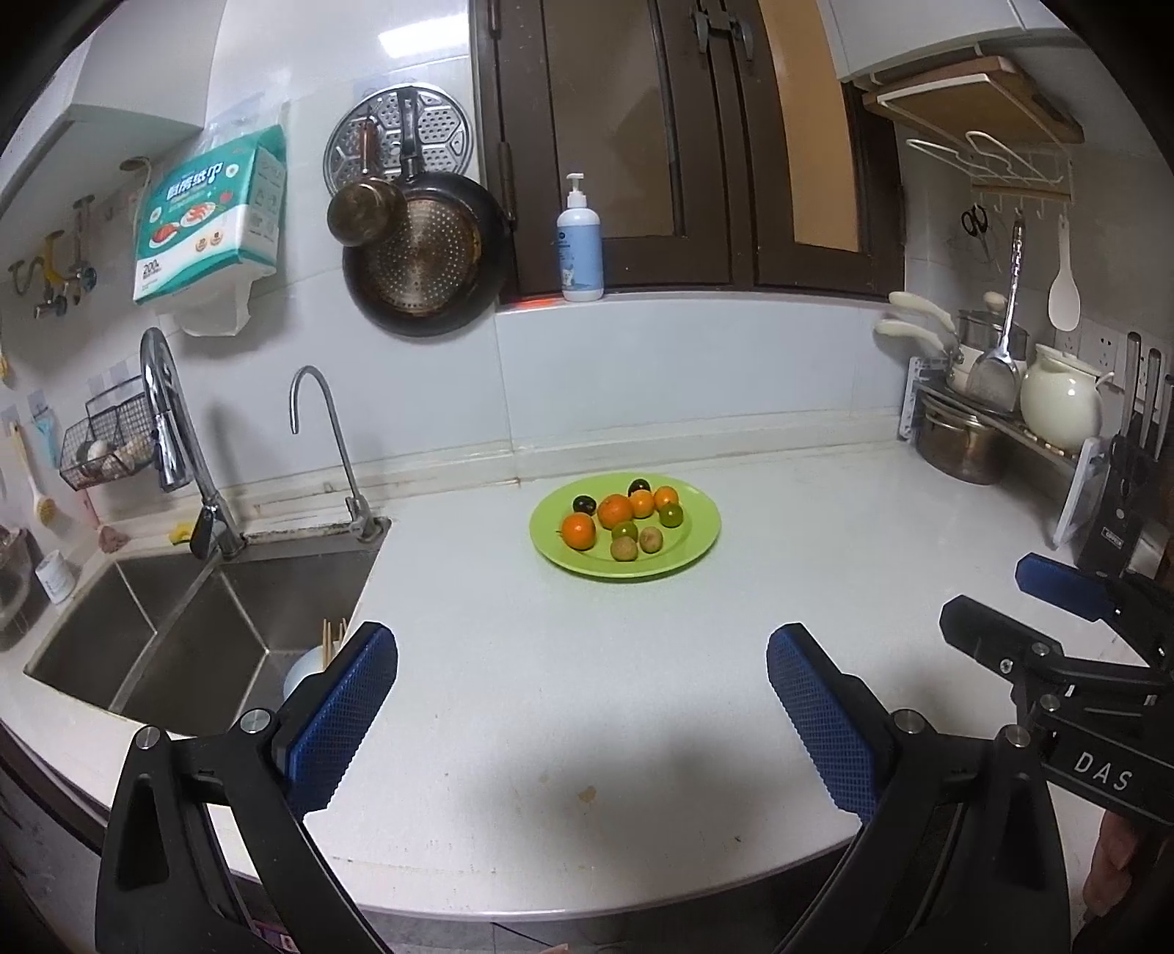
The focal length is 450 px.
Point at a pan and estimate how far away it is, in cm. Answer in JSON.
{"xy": [422, 282], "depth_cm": 48.6}
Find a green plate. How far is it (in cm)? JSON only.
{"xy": [687, 541], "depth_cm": 47.5}
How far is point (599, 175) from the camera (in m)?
0.547
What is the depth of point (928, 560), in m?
0.409
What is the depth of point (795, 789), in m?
0.230
